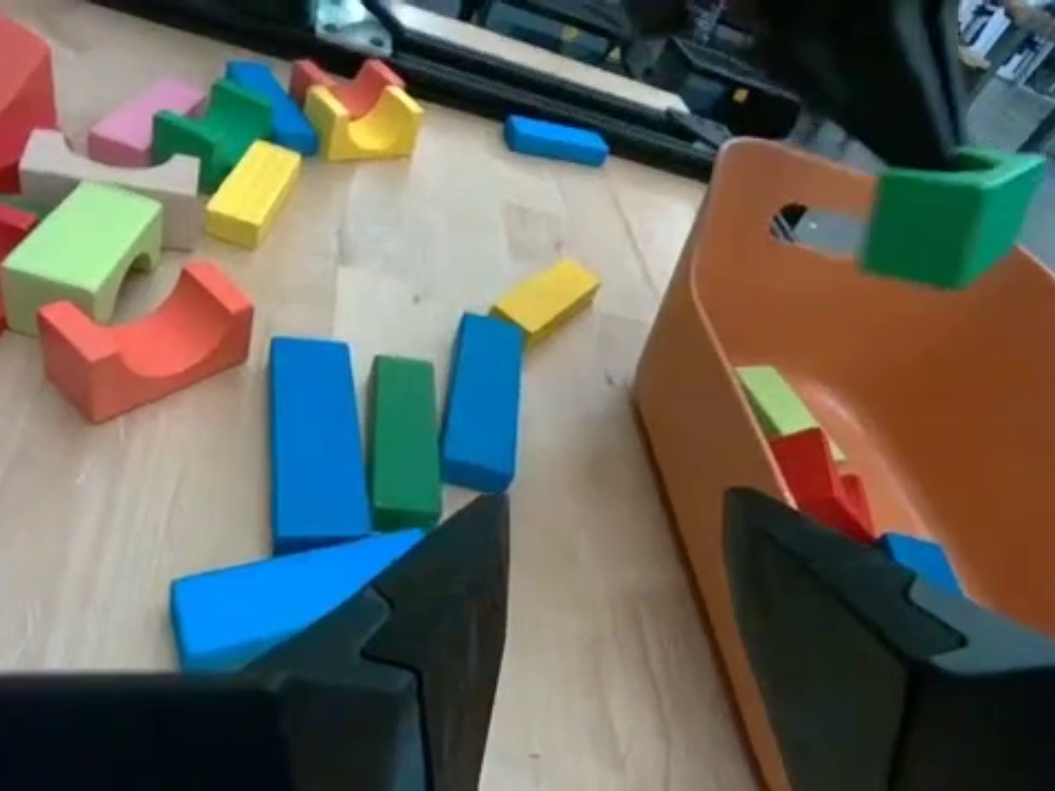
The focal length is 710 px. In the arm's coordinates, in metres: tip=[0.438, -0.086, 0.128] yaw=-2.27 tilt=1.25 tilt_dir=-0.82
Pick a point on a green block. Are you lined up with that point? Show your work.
Green block: at (948, 216)
Spot straight below the gripper: below the image
Error right in the image ≈ 0.097 m
Error up in the image ≈ 0.110 m
Image right, in the arm's axes = (cos(yaw), sin(yaw)) = (cos(-2.27), sin(-2.27)) = (-0.644, -0.765)
Image up, in the arm's axes = (-sin(yaw), cos(yaw)) = (0.765, -0.644)
Move = error right × image right + error up × image up = 0.097 × (-0.644, -0.765) + 0.110 × (0.765, -0.644) = (0.022, -0.145) m
New position = tip + move = (0.438, -0.086) + (0.022, -0.145) = (0.460, -0.231) m
Length of the move = √(0.022² + (-0.145)²) = 0.147 m
Lined up (within 0.02 m)? 0.147 ≥ 0.02, so no
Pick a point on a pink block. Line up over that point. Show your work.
Pink block: at (119, 139)
Spot straight below the gripper: below the image
Error right in the image ≈ -0.177 m
Error up in the image ≈ 0.243 m
Image right, in the arm's axes = (cos(yaw), sin(yaw)) = (cos(-2.27), sin(-2.27)) = (-0.644, -0.765)
Image up, in the arm's axes = (-sin(yaw), cos(yaw)) = (0.765, -0.644)
Move = error right × image right + error up × image up = -0.177 × (-0.644, -0.765) + 0.243 × (0.765, -0.644) = (0.300, -0.021) m
New position = tip + move = (0.438, -0.086) + (0.300, -0.021) = (0.738, -0.107) m
Length of the move = √(0.300² + (-0.021)²) = 0.301 m
Lined up before the move (within 0.02 m)? 0.301 ≥ 0.02, so no
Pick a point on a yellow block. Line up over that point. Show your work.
Yellow block: at (251, 196)
Spot straight below the gripper: below the image
Error right in the image ≈ -0.116 m
Error up in the image ≈ 0.232 m
Image right, in the arm's axes = (cos(yaw), sin(yaw)) = (cos(-2.27), sin(-2.27)) = (-0.644, -0.765)
Image up, in the arm's axes = (-sin(yaw), cos(yaw)) = (0.765, -0.644)
Move = error right × image right + error up × image up = -0.116 × (-0.644, -0.765) + 0.232 × (0.765, -0.644) = (0.252, -0.061) m
New position = tip + move = (0.438, -0.086) + (0.252, -0.061) = (0.690, -0.147) m
Length of the move = √(0.252² + (-0.061)²) = 0.259 m
Lined up before the move (within 0.02 m)? 0.259 ≥ 0.02, so no
